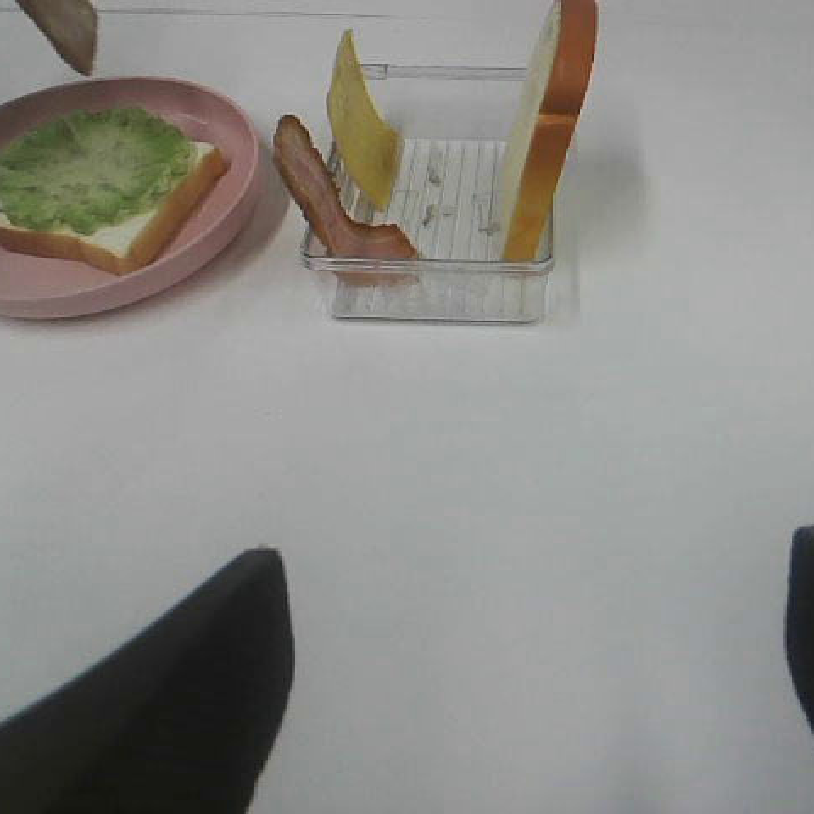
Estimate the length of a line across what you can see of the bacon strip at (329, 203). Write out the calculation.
Actual size ≈ 7.9 cm
Edges: (273, 143), (381, 258)
Size in pixels = √((381 - 273)² + (258 - 143)²) = 158 px
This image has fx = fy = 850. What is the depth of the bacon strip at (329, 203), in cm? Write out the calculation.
Distance = focal length · actual size / size in pixels = 850 · 7.9 / 158 = 42.5 cm
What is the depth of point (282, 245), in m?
0.516
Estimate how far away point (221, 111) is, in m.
0.557
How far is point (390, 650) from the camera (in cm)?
35.5
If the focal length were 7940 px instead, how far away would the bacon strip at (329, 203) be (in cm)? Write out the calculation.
Distance = focal length · actual size / size in pixels = 7940 · 7.9 / 158 = 397.0 cm
